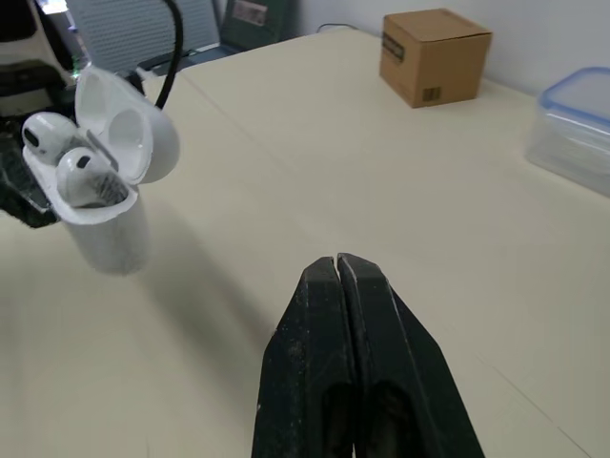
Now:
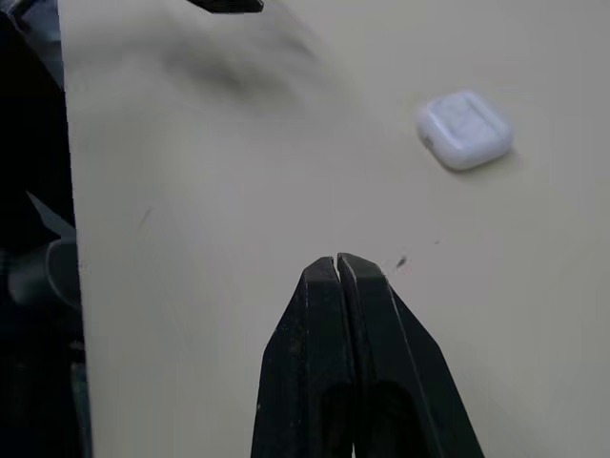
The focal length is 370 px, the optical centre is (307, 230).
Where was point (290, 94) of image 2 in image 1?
[120, 310]
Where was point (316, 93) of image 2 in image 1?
[144, 307]
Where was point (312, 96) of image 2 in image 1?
[139, 311]
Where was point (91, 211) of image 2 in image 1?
out of view
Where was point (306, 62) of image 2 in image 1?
[141, 272]
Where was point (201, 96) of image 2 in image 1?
[36, 318]
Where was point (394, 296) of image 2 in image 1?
on the gripper
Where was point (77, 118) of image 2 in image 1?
out of view
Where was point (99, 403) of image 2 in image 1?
out of view
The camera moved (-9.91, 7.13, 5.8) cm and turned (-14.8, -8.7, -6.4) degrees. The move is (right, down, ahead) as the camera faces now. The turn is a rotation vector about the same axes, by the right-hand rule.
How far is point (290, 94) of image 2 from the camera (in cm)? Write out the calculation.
In image 1: (120, 310)
Lens distortion: small
Corrected for the turn = (120, 310) rotated by (14.8, 8.7, 6.4) degrees = (186, 195)
Disparity in x = 186 - 290 = -104 px
Pixels from centre = 186 - 307 = -121 px
Depth = (focal length * move right - pixels from centre * move ahead) / disparity = (370 * (-9.91) - (-121) * 5.8) / (-104) = (-3666.7 - (-701.8)) / (-104) = -2964.9 / (-104) = 28.5 cm
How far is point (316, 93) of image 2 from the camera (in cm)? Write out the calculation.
In image 1: (144, 307)
Lens distortion: small
Corrected for the turn = (144, 307) rotated by (14.8, 8.7, 6.4) degrees = (207, 195)
Disparity in x = 207 - 316 = -109 px
Pixels from centre = 207 - 307 = -100 px
Depth = (focal length * move right - pixels from centre * move ahead) / disparity = (370 * (-9.91) - (-100) * 5.8) / (-109) = (-3666.7 - (-580)) / (-109) = -3086.7 / (-109) = 28.3 cm
